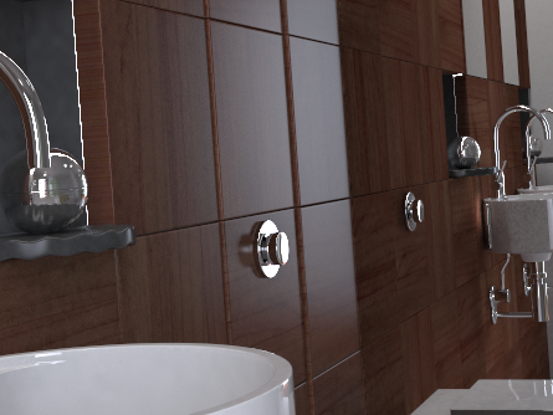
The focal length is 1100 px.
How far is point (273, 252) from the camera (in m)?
1.85
